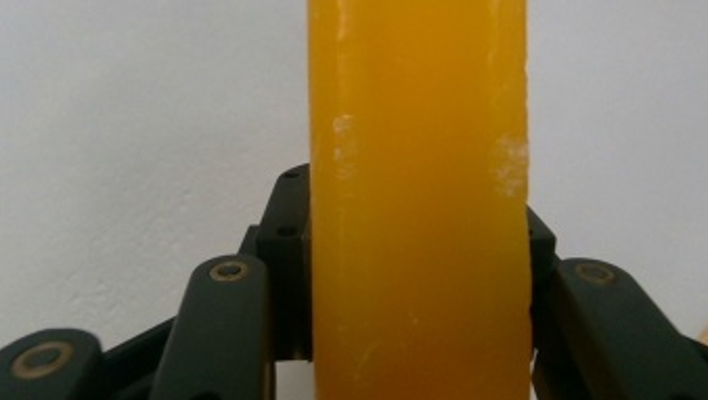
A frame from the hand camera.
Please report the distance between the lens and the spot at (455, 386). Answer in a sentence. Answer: In this image, the depth of the spot at (455, 386) is roughly 7.2 centimetres.
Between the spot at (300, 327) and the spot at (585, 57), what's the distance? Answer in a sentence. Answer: A string stretched from the spot at (300, 327) to the spot at (585, 57) would measure 15.3 centimetres.
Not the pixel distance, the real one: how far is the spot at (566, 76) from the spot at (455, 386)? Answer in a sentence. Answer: Between the spot at (566, 76) and the spot at (455, 386), the distance is 14.0 centimetres.
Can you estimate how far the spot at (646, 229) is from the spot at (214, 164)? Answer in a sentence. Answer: The estimated distance from the spot at (646, 229) to the spot at (214, 164) is 15.8 centimetres.
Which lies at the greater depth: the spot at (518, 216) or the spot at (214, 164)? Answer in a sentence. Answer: Between the spot at (518, 216) and the spot at (214, 164), the one lying at greater depth is the spot at (214, 164).
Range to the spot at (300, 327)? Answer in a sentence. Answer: The spot at (300, 327) sits 8.5 centimetres from the camera.
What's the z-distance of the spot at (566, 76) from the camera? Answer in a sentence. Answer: The spot at (566, 76) appears at a camera distance of 17.1 centimetres.
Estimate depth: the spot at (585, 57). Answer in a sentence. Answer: The camera is separated from the spot at (585, 57) by 17.3 centimetres.
